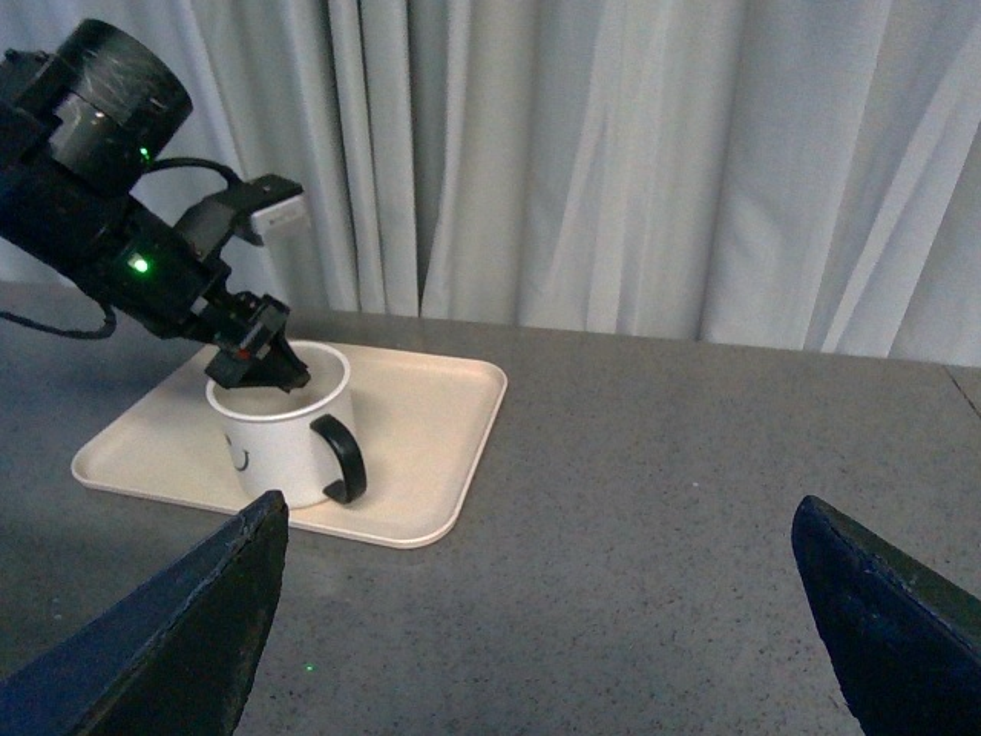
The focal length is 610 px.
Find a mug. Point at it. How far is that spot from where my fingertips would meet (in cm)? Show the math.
Where the fingertips would meet: pixel (538, 512), depth ≈ 10.0 cm
Mug: pixel (292, 440), depth ≈ 39.6 cm
Forward = object depth − fingertip depth = 39.6 − 10.0 = 29.6 cm
Right of the fingertips ≈ -13.7 cm
Down from the fingertips ≈ 2.0 cm
Total distance = √(forward² + right² + down²) = √(29.6² + (-13.7)² + 2.0²) = 32.7 cm
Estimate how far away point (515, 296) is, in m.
0.652
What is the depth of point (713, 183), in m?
0.548
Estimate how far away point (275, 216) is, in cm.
38.0
